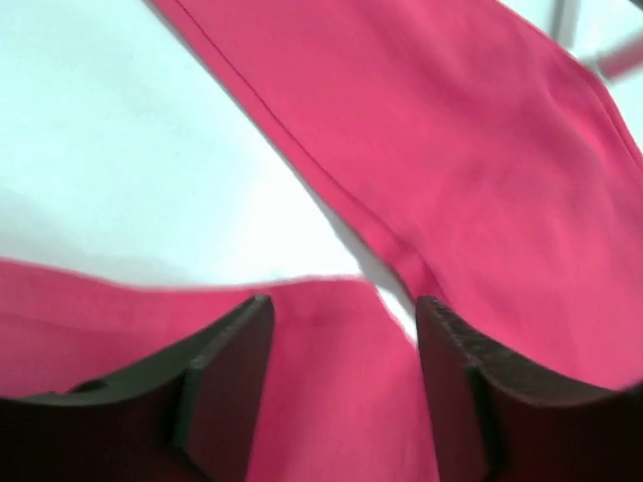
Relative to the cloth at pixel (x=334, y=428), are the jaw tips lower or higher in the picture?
higher
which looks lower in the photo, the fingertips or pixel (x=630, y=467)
pixel (x=630, y=467)
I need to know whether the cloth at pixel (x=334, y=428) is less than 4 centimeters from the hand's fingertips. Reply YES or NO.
NO
